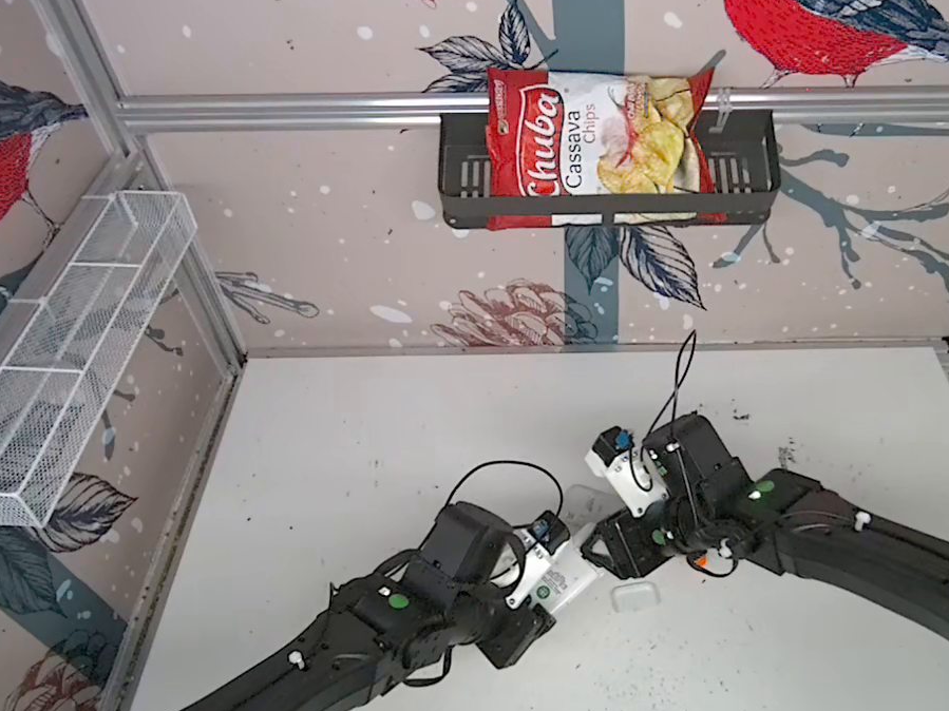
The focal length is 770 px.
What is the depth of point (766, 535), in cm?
61.8
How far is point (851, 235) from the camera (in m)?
1.14
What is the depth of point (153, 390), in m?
1.08
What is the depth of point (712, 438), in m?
0.70
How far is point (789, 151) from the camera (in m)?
1.03
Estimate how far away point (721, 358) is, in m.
1.26
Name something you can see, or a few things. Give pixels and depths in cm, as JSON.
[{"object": "red cassava chips bag", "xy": [553, 134], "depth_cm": 88.5}, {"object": "black wire basket", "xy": [746, 164], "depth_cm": 96.0}]
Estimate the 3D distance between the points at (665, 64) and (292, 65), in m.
0.45
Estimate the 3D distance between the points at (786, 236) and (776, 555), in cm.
65.8
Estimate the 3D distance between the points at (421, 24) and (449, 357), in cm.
51.4
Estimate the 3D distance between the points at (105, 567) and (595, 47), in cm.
89.2
